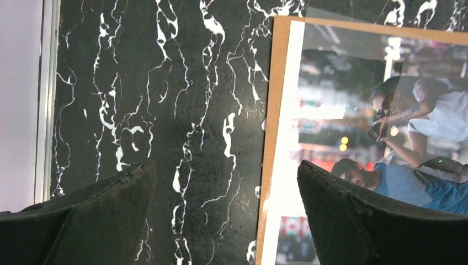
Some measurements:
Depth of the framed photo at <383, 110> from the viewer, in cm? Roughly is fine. 29 centimeters
